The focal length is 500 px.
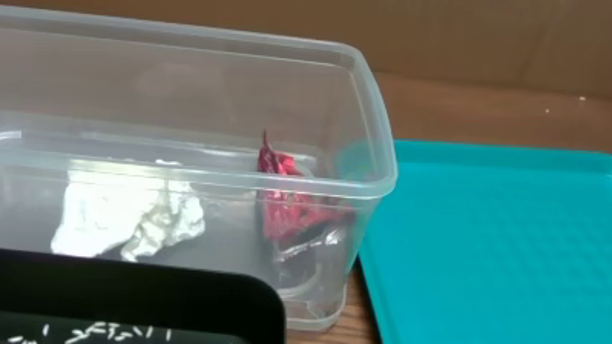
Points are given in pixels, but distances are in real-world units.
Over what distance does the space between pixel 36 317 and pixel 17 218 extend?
0.058 meters

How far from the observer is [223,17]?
585 millimetres

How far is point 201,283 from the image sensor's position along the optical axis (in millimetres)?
255

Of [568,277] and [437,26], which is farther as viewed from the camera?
[437,26]

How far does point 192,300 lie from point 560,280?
257mm

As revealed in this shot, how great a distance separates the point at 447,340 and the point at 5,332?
0.251 meters

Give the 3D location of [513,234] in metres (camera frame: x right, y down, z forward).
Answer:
(0.158, 0.048, 0.392)

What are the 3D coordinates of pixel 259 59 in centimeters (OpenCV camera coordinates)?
(-3.5, -8.4, 37.6)

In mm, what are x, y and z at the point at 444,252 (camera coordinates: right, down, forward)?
(98, 58, 364)

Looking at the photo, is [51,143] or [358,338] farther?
[51,143]

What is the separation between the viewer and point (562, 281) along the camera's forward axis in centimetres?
35.6

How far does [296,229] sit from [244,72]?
17.4 centimetres

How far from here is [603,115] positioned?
60.8 centimetres

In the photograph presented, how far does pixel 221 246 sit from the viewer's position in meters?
0.256

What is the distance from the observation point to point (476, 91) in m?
0.616

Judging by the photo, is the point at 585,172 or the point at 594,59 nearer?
the point at 585,172

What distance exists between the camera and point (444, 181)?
0.439 meters

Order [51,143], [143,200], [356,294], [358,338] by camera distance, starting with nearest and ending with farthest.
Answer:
[143,200], [358,338], [356,294], [51,143]

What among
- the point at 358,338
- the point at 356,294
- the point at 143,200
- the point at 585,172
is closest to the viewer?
the point at 143,200

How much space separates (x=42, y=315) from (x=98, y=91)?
0.631ft

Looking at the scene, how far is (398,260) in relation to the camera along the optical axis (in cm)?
35.1

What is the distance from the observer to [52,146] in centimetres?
39.2

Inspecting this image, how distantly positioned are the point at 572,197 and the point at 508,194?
6.0cm
